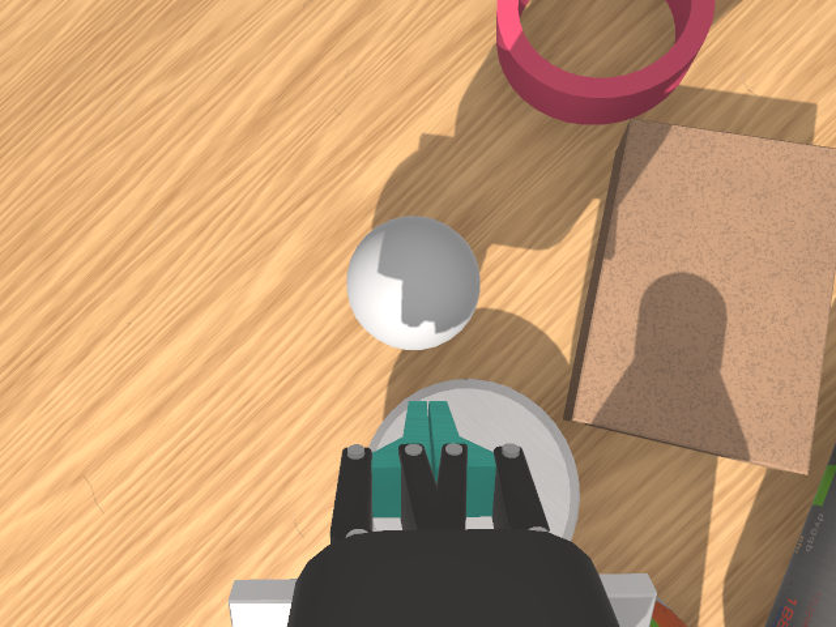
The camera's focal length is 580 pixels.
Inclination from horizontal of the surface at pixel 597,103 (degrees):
88
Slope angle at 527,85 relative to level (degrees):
90
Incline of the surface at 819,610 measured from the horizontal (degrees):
63
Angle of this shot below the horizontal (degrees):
77
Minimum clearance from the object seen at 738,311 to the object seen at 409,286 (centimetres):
4.6
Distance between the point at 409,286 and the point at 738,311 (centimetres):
12.6
